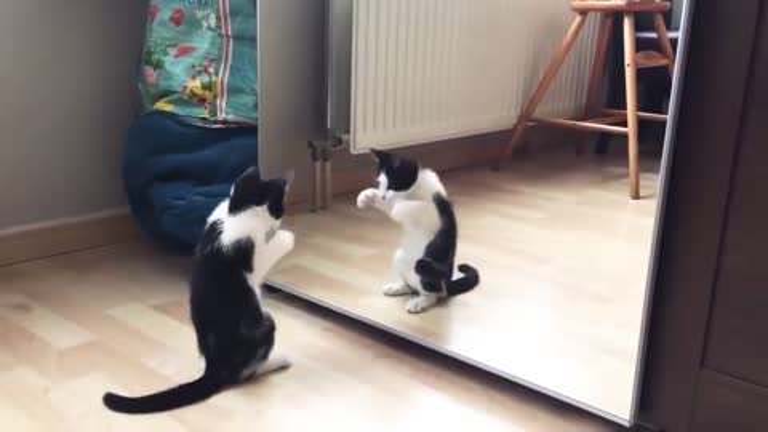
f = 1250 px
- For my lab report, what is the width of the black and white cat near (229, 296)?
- 0.13 m
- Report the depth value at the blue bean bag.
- 2.20 m
